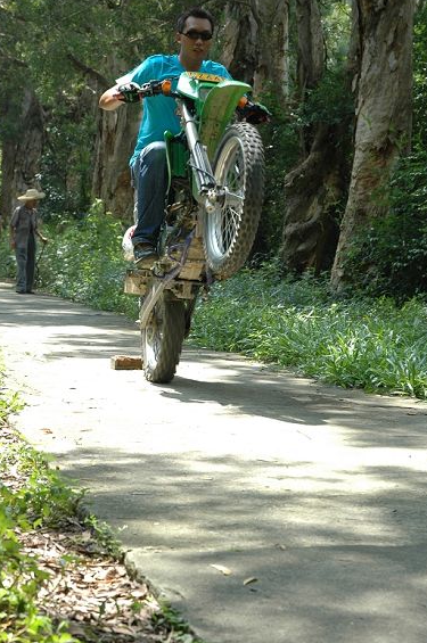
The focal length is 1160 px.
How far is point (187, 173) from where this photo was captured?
314 inches

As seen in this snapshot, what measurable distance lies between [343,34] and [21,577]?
142 feet

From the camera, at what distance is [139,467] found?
16.8 feet

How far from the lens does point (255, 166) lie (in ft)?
22.7

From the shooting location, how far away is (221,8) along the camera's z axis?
73.1ft

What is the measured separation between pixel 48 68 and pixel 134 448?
72.6 ft

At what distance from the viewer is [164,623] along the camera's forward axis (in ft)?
10.3

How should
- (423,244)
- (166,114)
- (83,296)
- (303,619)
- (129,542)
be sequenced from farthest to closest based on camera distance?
(83,296)
(423,244)
(166,114)
(129,542)
(303,619)

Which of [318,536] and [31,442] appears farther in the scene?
[31,442]

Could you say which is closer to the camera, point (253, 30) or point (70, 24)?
point (253, 30)

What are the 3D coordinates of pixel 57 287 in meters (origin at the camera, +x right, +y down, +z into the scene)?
(-2.90, -0.64, 21.60)

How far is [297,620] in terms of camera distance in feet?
10.3

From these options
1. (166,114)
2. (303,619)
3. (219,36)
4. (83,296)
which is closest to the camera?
(303,619)

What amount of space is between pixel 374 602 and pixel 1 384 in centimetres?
446

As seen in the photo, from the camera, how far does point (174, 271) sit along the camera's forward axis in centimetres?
773

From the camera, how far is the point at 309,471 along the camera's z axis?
511 cm

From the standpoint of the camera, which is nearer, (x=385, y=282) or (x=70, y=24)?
(x=385, y=282)

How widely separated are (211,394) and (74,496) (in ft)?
10.8

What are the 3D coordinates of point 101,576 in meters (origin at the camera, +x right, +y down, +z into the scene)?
(-0.35, 0.79, 3.61)

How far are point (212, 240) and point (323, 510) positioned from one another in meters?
3.28

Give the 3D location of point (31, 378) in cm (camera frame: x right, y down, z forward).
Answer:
(-127, 40, 808)

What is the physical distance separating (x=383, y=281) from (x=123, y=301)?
158 inches

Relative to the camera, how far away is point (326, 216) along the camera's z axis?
57.1 feet
